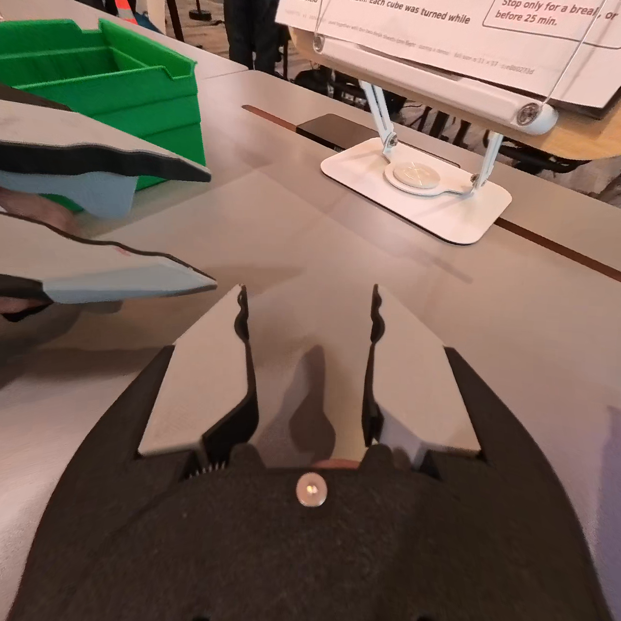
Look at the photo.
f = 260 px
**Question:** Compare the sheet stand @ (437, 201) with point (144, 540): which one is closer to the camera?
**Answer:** Point (144, 540).

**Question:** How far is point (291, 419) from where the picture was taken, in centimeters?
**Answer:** Approx. 16.9 cm.

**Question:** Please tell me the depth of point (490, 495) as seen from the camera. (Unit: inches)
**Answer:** Approx. 2.1 in.

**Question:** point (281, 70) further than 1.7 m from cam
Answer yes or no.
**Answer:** Yes.

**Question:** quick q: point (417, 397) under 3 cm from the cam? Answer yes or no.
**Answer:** No.

